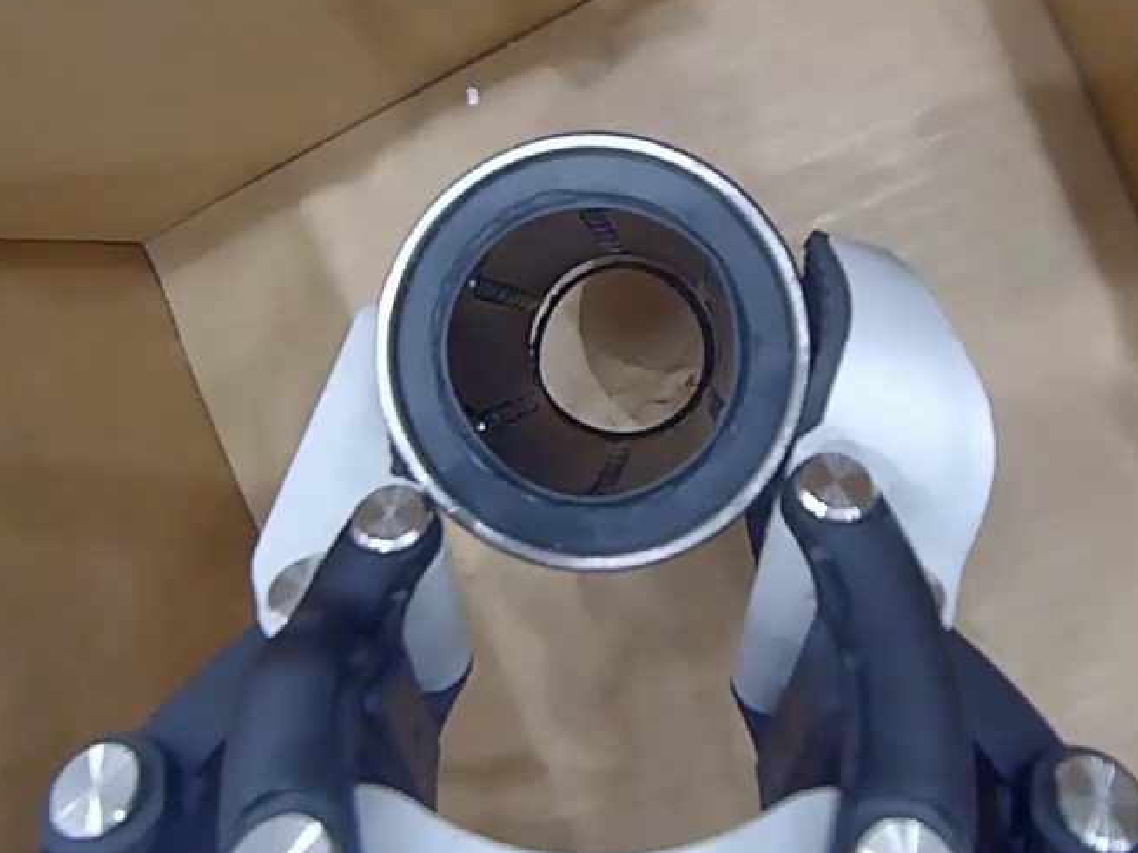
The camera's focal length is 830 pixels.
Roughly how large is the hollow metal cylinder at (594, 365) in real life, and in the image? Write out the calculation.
Real size ~ 5.0 cm
Opposite edges: (594, 134), (594, 568)
Apparent size = 568 - 134 = 434 px
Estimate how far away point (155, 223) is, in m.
0.20
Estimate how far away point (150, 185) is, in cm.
18.0
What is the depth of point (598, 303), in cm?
18.8
